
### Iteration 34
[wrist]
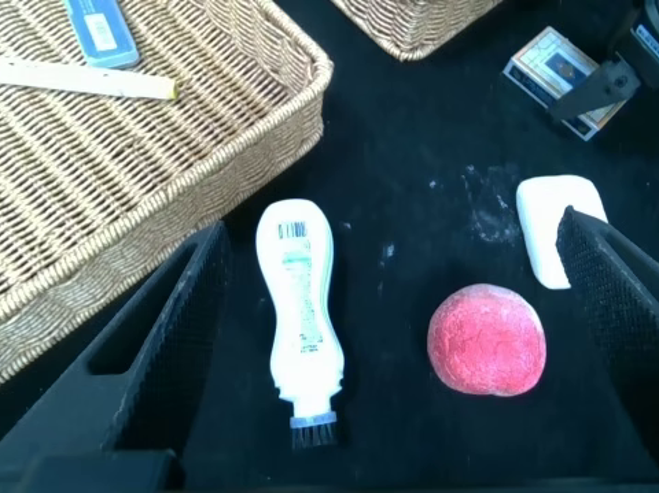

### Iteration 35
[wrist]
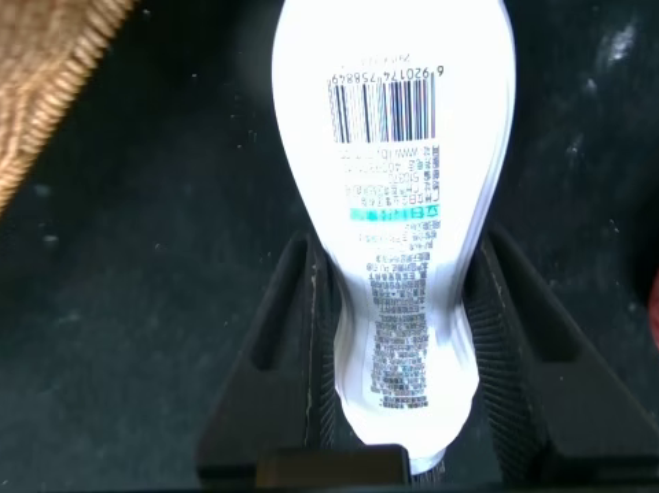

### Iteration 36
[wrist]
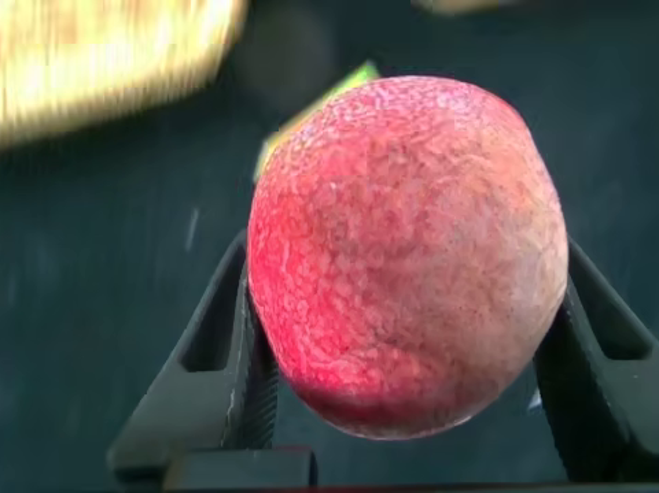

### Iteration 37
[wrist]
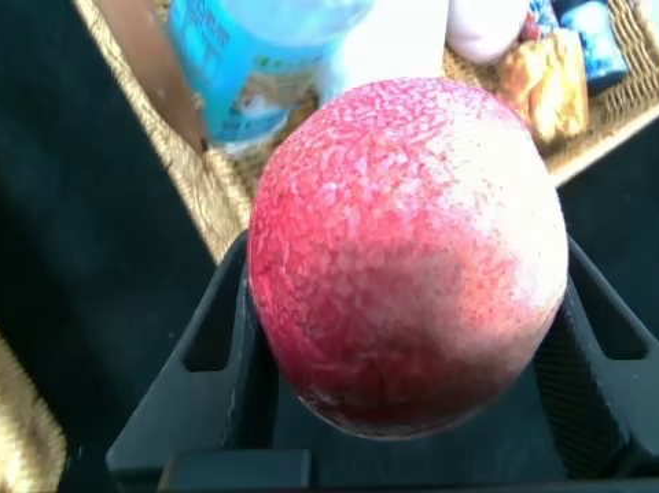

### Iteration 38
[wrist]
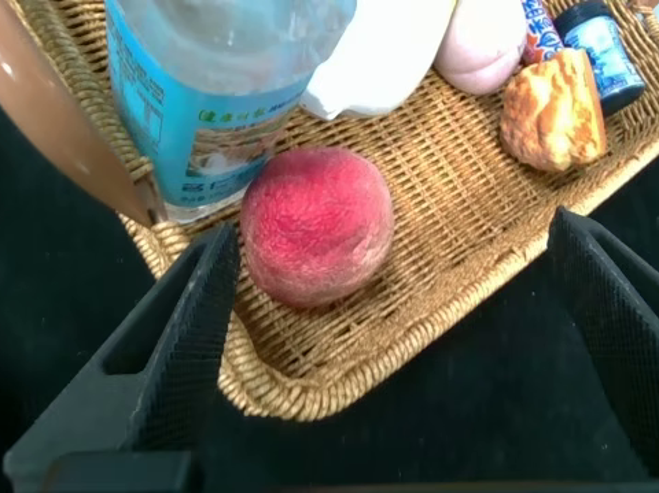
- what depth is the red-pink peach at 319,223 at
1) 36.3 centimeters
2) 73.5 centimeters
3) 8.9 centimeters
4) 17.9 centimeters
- 4
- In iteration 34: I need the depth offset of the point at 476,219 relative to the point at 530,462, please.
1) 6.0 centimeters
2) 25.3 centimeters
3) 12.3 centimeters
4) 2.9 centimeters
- 1
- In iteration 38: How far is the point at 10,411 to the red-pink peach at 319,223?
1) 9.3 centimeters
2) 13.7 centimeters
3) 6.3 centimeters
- 2
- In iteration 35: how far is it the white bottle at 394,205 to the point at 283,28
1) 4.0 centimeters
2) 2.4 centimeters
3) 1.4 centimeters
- 1
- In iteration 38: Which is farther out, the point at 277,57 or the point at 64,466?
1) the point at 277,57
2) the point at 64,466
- 1
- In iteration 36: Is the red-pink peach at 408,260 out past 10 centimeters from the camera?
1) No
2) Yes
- 1
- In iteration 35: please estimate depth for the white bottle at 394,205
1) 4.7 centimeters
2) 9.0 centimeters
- 2
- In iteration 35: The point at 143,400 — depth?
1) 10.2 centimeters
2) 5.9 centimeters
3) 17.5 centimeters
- 3
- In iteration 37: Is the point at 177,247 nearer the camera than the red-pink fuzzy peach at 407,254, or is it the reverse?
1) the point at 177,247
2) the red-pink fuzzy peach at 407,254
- 2
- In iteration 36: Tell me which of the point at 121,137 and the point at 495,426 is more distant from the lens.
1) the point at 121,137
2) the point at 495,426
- 2
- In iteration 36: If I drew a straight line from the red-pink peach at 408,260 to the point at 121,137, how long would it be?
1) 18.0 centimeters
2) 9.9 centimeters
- 1
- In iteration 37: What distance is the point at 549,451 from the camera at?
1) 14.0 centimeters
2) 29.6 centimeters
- 2
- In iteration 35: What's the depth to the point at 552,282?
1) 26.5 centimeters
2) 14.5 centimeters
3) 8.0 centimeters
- 2
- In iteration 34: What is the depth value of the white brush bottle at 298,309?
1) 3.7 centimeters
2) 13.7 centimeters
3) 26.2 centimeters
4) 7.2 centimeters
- 3
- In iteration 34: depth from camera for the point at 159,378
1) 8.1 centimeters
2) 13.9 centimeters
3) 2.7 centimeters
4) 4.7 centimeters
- 1
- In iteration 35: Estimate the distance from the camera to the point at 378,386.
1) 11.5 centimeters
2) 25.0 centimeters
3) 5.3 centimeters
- 1
